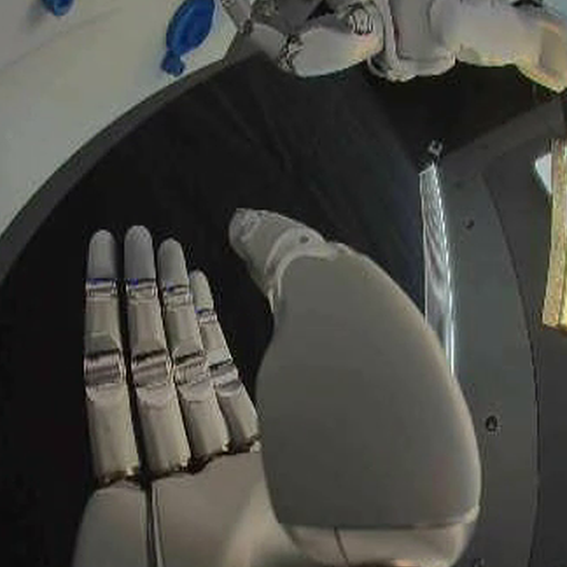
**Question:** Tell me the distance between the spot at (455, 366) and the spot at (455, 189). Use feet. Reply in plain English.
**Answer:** Just about 4.9 ft.

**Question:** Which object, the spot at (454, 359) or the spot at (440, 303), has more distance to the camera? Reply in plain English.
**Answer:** The spot at (440, 303) sits farther back.

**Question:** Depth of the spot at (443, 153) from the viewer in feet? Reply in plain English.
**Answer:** 7.5 ft, roughly.

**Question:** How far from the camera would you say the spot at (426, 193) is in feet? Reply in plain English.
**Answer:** The spot at (426, 193) sits about 7.8 ft away.

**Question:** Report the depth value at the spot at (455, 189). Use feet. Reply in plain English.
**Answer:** Close to 6.5 ft.

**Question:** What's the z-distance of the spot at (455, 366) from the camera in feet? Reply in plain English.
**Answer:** 4.5 ft, roughly.

